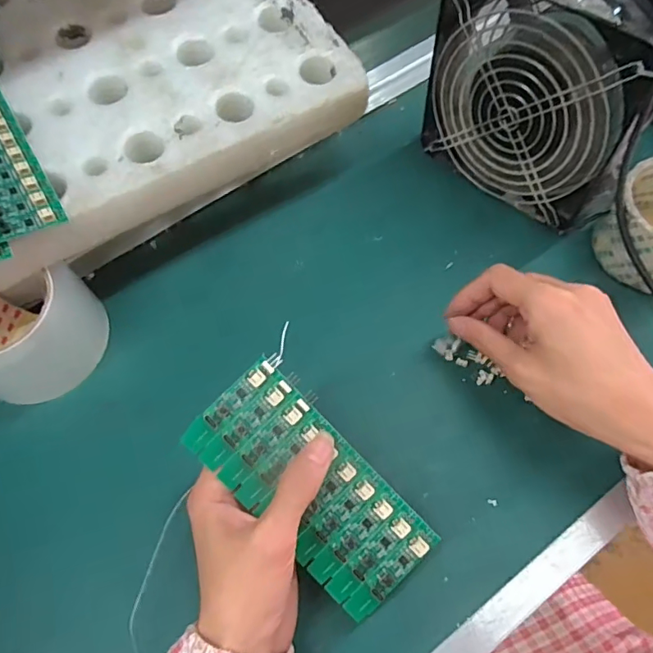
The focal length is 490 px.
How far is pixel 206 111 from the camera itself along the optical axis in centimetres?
35.3

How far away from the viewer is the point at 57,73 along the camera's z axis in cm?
36.2

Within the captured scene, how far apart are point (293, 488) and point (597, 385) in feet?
0.549

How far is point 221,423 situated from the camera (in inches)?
10.11

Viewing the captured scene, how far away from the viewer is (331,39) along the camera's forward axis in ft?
1.261

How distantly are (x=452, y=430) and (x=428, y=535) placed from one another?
88mm

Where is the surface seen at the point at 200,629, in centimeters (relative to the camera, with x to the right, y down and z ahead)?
(-6.0, 14.6, 22.5)

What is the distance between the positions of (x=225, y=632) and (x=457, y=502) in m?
0.160

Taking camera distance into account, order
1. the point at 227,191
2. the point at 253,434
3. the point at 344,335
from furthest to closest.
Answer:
the point at 227,191 → the point at 344,335 → the point at 253,434

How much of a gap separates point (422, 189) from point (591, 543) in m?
0.297

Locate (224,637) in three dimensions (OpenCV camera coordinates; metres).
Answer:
(-0.047, 0.145, 0.218)

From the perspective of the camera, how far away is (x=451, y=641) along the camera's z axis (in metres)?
0.266

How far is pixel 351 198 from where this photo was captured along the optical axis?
428 mm

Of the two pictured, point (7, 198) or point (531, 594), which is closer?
point (531, 594)

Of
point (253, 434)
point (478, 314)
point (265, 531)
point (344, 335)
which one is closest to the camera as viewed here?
point (265, 531)

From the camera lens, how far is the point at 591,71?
12.04 inches

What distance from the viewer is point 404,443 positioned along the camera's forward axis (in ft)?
1.074

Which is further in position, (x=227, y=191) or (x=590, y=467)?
(x=227, y=191)

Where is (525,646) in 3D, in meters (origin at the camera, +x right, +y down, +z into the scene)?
(0.161, 0.260, 0.383)

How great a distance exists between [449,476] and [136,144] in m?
0.307

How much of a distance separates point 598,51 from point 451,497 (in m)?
0.282

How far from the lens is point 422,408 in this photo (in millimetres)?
339

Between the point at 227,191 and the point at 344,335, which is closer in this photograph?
the point at 344,335
